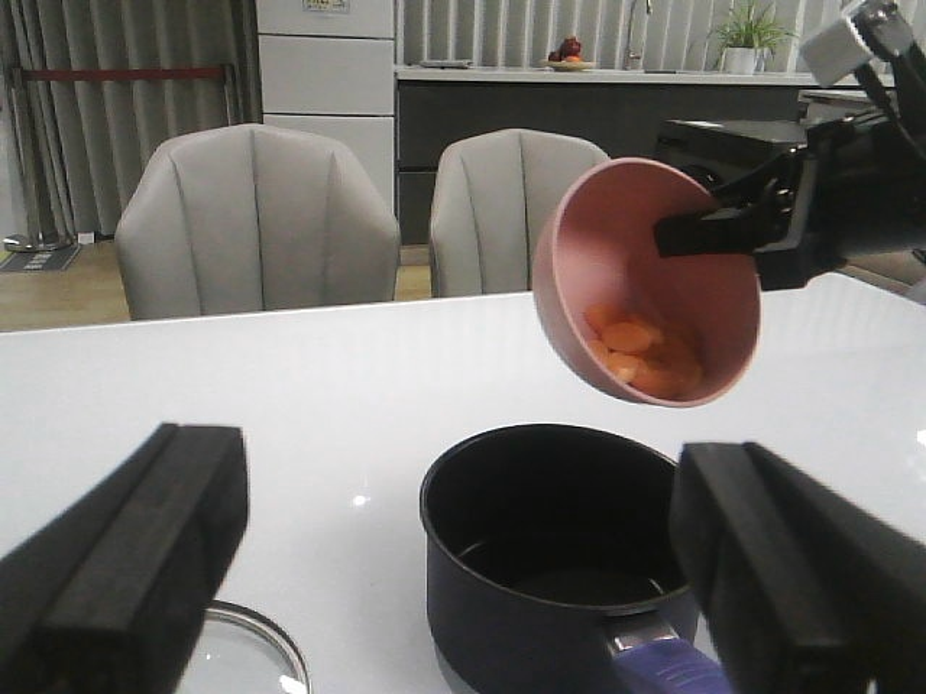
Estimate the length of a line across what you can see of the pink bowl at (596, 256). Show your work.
Physical size ≈ 12.4 cm
Edges: (547, 223), (753, 351)
Apparent size = √((753 - 547)² + (351 - 223)²) = 243 px
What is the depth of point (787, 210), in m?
0.340
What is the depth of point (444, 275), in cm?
126.1
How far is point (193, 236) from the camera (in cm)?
120.3
